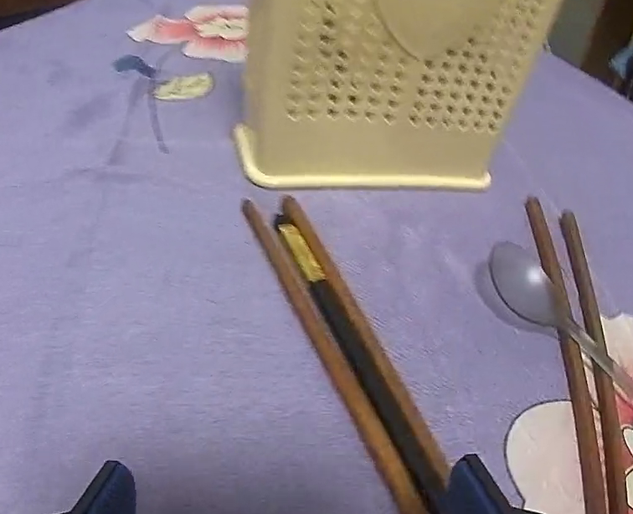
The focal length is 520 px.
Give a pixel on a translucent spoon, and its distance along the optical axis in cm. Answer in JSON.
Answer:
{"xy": [522, 277], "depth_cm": 20.3}

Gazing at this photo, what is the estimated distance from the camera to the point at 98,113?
0.268 m

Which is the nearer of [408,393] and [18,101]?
[408,393]

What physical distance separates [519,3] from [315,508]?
0.210 metres

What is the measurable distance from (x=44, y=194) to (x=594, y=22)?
1.224m

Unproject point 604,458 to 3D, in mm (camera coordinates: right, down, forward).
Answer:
(104, 67, 151)

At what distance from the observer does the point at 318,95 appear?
21.1cm

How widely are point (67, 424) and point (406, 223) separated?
0.163 meters

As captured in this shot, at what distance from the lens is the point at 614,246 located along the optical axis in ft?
0.832

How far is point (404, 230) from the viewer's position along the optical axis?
8.90 inches

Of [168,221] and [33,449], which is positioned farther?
[168,221]

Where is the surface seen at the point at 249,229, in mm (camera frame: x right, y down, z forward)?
(-27, -11, 208)

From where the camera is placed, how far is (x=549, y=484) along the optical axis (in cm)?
14.1

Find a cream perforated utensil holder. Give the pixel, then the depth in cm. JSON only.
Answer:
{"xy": [399, 34], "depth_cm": 19.4}

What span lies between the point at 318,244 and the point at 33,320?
11.0cm

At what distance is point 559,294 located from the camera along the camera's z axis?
0.678ft

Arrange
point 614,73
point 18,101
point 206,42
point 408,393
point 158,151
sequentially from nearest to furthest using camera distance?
point 408,393 → point 158,151 → point 18,101 → point 206,42 → point 614,73

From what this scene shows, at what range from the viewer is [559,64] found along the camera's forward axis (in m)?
0.515

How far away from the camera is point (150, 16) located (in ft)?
1.378
